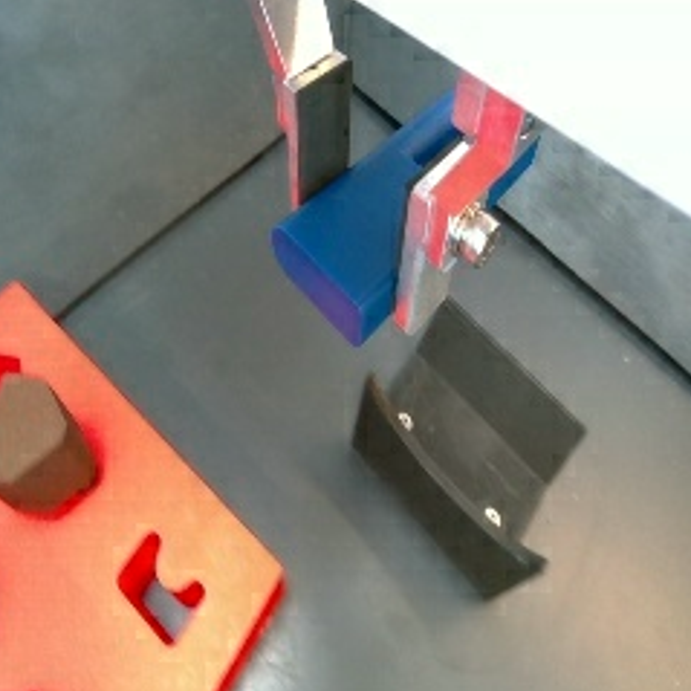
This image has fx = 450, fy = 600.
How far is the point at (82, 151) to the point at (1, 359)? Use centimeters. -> 13.1 centimeters
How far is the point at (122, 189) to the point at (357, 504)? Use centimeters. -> 25.7 centimeters
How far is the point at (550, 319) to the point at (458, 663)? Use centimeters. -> 22.4 centimeters
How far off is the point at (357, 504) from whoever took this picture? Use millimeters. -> 310 millimeters
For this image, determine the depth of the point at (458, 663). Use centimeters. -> 27.9 centimeters
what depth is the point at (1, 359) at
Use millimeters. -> 276 millimeters
